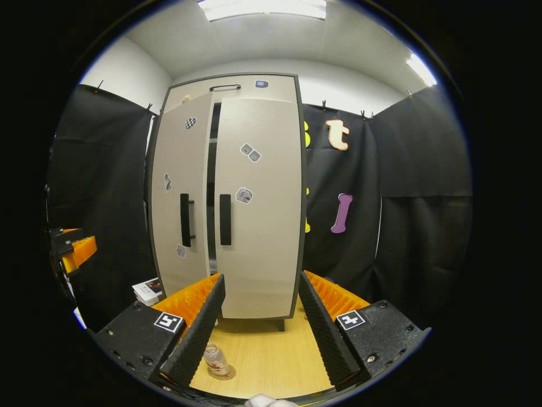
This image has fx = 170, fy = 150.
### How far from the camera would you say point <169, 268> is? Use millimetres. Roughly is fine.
461 mm

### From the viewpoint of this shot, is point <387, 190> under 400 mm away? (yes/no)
no

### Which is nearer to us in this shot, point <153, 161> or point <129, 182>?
point <153, 161>

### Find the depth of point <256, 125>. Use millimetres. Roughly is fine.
450 mm

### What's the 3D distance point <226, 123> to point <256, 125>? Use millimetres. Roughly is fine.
87 mm

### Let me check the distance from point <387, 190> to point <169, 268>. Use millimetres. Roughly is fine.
1299 mm

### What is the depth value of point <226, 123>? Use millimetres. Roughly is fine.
432 mm

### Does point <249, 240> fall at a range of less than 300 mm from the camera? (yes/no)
no

